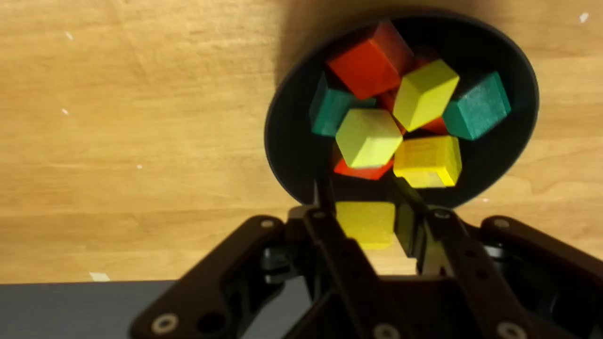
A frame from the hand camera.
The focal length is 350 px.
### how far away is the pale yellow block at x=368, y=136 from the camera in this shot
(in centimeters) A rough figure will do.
23 cm from the camera.

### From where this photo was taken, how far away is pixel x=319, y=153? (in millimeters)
Roughly 274 mm.

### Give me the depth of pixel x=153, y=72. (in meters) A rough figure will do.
I'd say 0.27 m.

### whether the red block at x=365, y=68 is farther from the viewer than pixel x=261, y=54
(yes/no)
no

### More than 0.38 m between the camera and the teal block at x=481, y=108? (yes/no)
no

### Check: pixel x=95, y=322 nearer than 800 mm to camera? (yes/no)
yes

